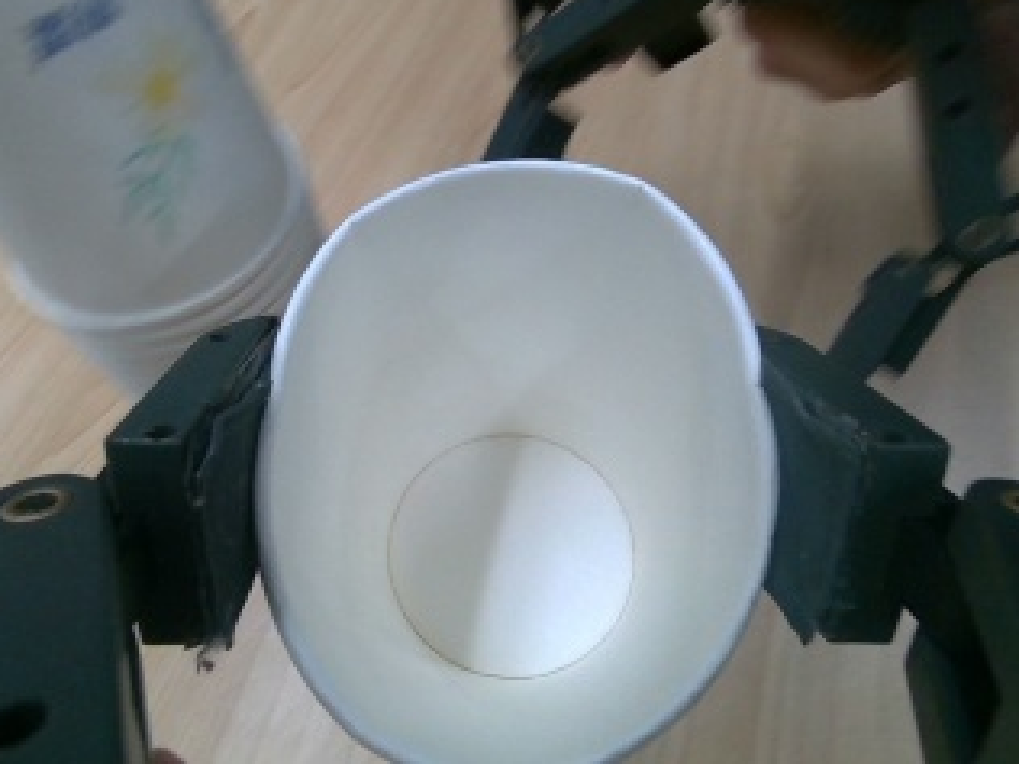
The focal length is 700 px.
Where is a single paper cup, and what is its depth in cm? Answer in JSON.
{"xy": [517, 475], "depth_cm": 13.6}
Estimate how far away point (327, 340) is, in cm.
10.1
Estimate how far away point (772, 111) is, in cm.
30.3
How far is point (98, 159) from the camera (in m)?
0.122
